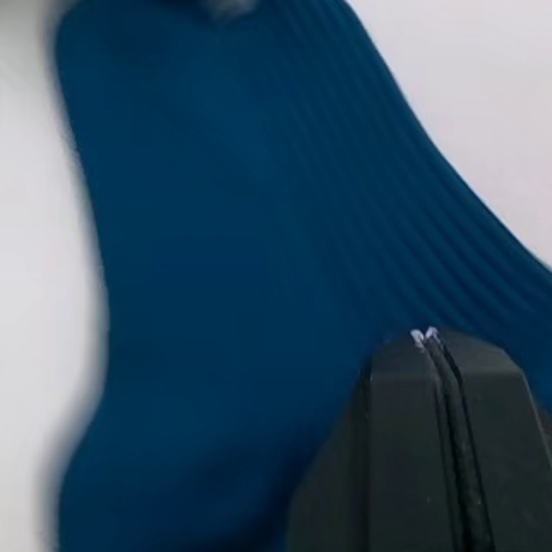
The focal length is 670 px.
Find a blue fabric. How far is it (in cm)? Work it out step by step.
Pixel: (287, 223)
Edges: (59, 497), (436, 150)
Size in pixels = √((436 - 59)² + (497 - 150)²) = 512 px
Real size ≈ 9.7 cm
Distance = focal length · real size / size in pixels = 670 · 9.7 / 512 = 12.7 cm
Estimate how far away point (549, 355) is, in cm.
11.2
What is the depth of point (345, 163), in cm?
14.3
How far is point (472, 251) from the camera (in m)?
0.13
